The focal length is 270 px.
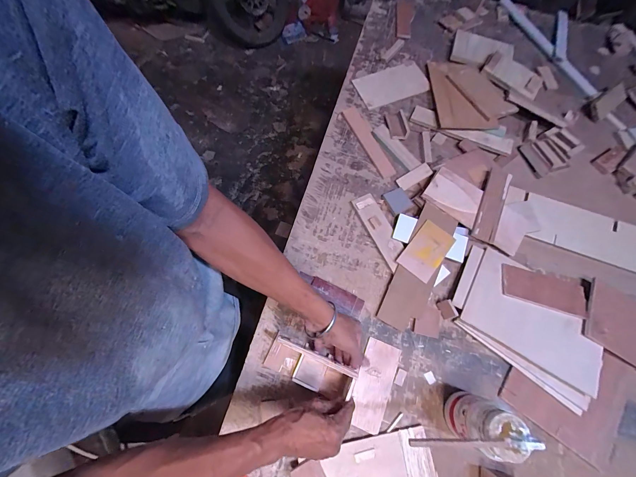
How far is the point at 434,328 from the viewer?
1.890 ft

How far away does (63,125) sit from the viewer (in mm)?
180

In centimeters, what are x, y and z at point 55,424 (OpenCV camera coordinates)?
(-19.1, 13.6, 19.9)

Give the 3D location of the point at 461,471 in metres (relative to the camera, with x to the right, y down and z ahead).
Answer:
(0.258, 0.420, 0.491)

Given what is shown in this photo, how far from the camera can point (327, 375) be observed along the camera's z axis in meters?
0.533

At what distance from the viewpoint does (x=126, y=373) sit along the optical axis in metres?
0.261

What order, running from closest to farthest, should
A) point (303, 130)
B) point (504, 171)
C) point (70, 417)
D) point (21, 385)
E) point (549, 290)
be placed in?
point (21, 385) → point (70, 417) → point (549, 290) → point (504, 171) → point (303, 130)

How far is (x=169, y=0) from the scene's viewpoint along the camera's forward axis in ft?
5.784

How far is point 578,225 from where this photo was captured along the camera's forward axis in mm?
655

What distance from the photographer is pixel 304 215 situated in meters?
0.659

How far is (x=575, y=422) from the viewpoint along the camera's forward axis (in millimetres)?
514

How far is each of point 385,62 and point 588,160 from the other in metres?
0.627

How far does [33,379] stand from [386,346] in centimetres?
51.6

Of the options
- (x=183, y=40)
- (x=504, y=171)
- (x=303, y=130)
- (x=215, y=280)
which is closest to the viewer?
(x=215, y=280)

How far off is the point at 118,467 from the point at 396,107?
885 mm

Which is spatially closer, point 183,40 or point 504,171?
point 504,171

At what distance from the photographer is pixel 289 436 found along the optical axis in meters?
0.385

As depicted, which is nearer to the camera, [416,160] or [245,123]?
[416,160]

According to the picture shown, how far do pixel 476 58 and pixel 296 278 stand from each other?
2.977 feet

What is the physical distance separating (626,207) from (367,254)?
0.707 m

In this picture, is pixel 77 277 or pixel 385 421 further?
pixel 385 421

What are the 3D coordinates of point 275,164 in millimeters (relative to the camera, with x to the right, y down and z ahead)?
(-257, -446, 1637)

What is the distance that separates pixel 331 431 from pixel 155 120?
0.447 metres
